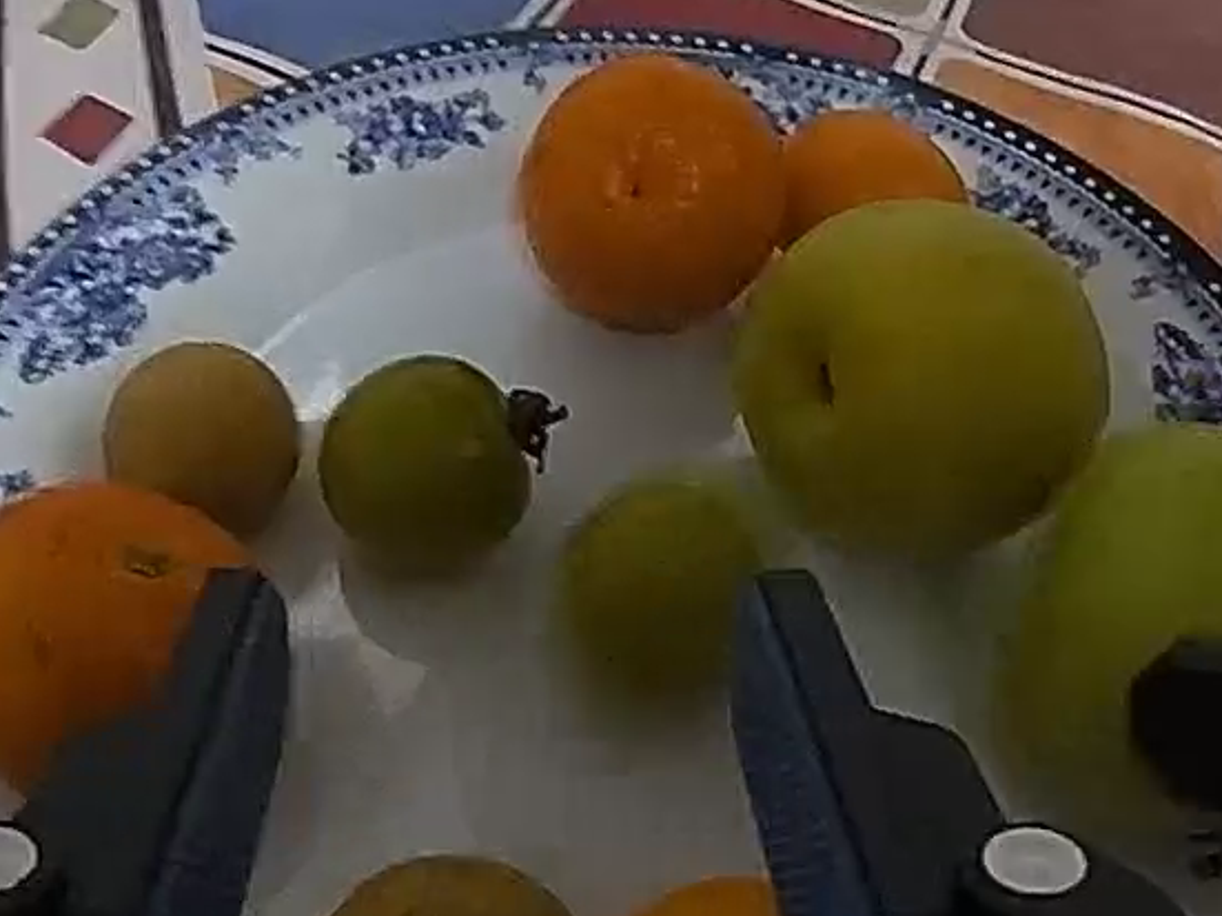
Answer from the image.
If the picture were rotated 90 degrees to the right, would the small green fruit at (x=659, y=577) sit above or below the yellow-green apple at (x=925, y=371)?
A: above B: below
A
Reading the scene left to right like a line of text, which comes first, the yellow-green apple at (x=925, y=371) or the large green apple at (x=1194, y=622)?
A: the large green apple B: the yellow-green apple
B
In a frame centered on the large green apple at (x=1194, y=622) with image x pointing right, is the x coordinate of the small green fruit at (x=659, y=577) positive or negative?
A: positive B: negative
B
